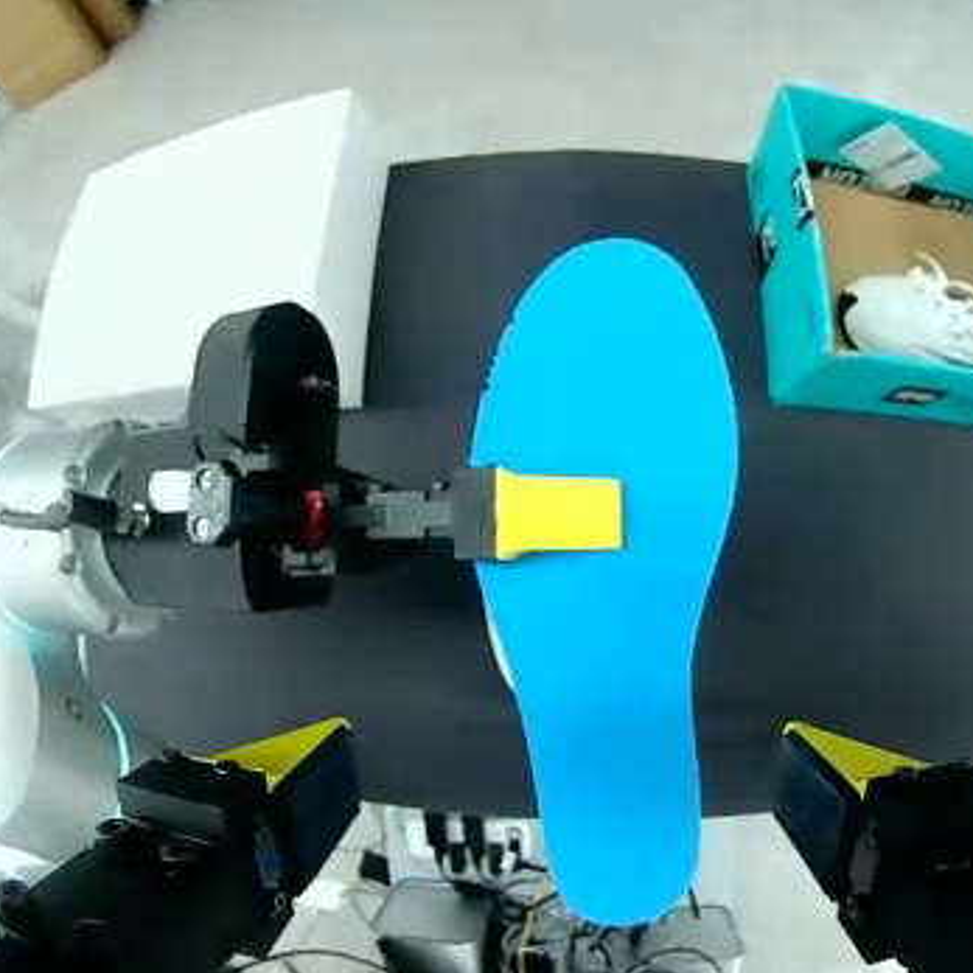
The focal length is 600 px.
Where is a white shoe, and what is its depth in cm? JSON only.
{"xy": [923, 312], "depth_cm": 48.2}
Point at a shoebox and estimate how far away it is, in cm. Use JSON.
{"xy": [856, 197], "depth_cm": 55.7}
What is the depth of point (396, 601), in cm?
55.3
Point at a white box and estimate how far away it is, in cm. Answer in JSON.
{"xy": [245, 214], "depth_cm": 43.6}
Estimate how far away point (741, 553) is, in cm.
54.7
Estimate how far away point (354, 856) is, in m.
1.26
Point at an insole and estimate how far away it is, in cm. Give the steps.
Pixel: (607, 382)
Opposite edges: (480, 581), (710, 581)
Apparent span = 710 − 480 = 230 px
Real span ≈ 7.5 cm
Depth = focal length × real span ÷ apparent span = 600 × 7.5 ÷ 230 = 19.6 cm
